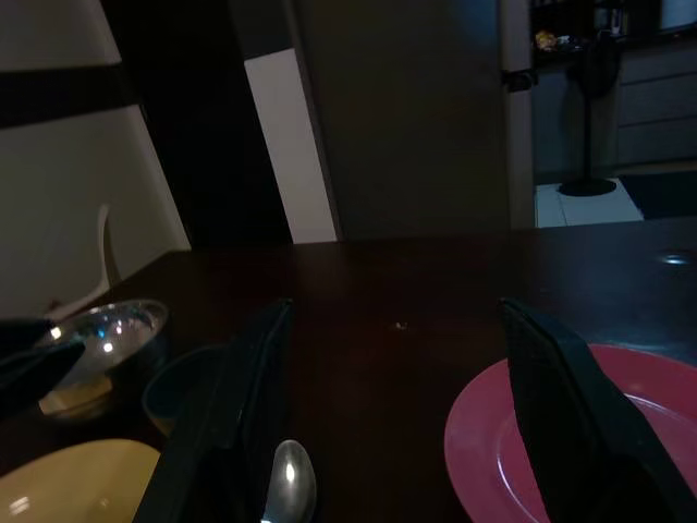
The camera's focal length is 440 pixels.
hey which is further back, the point at (x=123, y=481) or the point at (x=193, y=418)
Answer:
The point at (x=123, y=481)
Is the point at (x=591, y=391) more remote from the camera than the point at (x=109, y=380)? Yes or no?
Answer:
No
i need the depth for the point at (x=410, y=505)
Use m.
Answer:
Roughly 0.278 m
